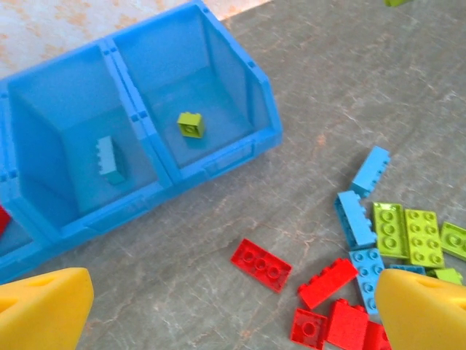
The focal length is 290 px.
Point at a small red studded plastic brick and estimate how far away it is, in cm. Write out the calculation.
Location: (308, 329)
Edge pixels: (293, 325), (324, 332)
Span in pixels = √((324 − 293)² + (332 − 325)²) = 32 px
Real span ≈ 3.1 cm
Depth = focal length × real span / span in pixels = 290 × 3.1 / 32 = 28.1 cm
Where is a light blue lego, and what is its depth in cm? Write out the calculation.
Location: (374, 165)
Edge pixels: (361, 166), (379, 176)
Span in pixels = √((379 − 361)² + (176 − 166)²) = 21 px
Real span ≈ 2.5 cm
Depth = focal length × real span / span in pixels = 290 × 2.5 / 21 = 34.5 cm
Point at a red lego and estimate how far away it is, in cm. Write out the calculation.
Location: (255, 260)
Edge pixels: (237, 249), (286, 280)
Span in pixels = √((286 − 237)² + (280 − 249)²) = 58 px
Real span ≈ 6.4 cm
Depth = focal length × real span / span in pixels = 290 × 6.4 / 58 = 32.0 cm
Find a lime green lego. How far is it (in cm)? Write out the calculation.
Location: (389, 215)
Edge pixels: (387, 203), (394, 257)
Span in pixels = √((394 − 387)² + (257 − 203)²) = 54 px
Real span ≈ 6.5 cm
Depth = focal length × real span / span in pixels = 290 × 6.5 / 54 = 34.9 cm
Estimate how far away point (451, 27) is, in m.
0.49
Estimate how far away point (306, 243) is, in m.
0.35
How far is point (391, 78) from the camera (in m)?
0.45
